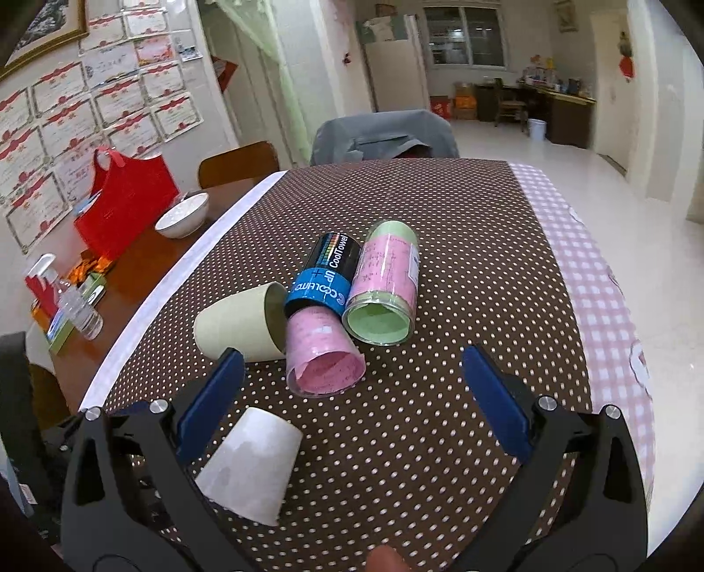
(1) Find the difference in distance from the camera, pixel (398, 173) versus pixel (171, 320). Answer in m.
Solution: 0.222 m
(2) whether pixel (367, 275) is farther from the viewer than pixel (265, 114)
Write 1 for yes and 0 for no.
Solution: 0
(3) Say the depth of pixel (385, 293). Answer in m.
Solution: 0.237 m
(4) how far away is pixel (284, 472) from the camera in this shot
Answer in m.
Solution: 0.149 m
(5) I want to know how far pixel (171, 320) is from pixel (398, 173). Answer in m.
Solution: 0.536 m
